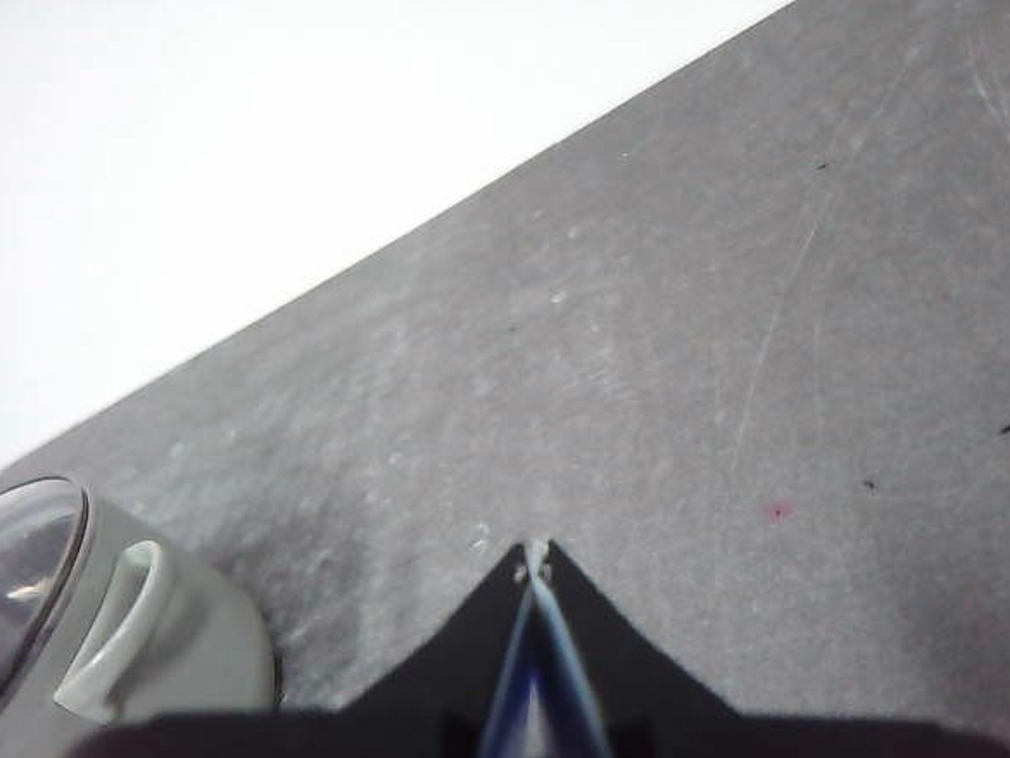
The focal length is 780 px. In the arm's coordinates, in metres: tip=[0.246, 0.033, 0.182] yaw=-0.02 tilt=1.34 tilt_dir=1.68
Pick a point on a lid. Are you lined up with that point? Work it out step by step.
Lid: at (25, 530)
Spot straight below the gripper: below the picture
Gap right in the picture ≈ -0.333 m
Gap up in the picture ≈ 0.205 m
Picture right, in the arm's axes = (cos(yaw), sin(yaw)) = (cos(-0.02), sin(-0.02)) = (1.000, -0.020)
Picture up, in the arm's axes = (-sin(yaw), cos(yaw)) = (0.020, 1.000)
Move = gap right × picture right + gap up × picture up = -0.333 × (1.000, -0.020) + 0.205 × (0.020, 1.000) = (-0.329, 0.212) m
New position = tip + move = (0.246, 0.033) + (-0.329, 0.212) = (-0.083, 0.245) m
Length of the move = √((-0.329)² + 0.212²) = 0.391 m
Lined up (within 0.02 m)? 0.391 ≥ 0.02, so no
